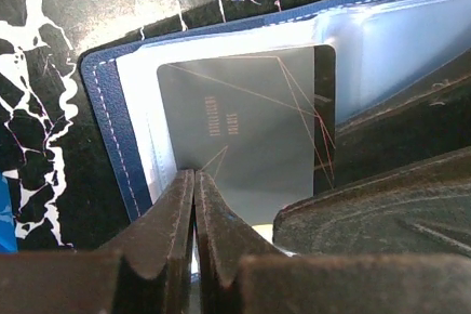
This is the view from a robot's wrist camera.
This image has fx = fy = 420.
the black card located at (x=251, y=116) from gripper fingertips (centimetres) ... 3
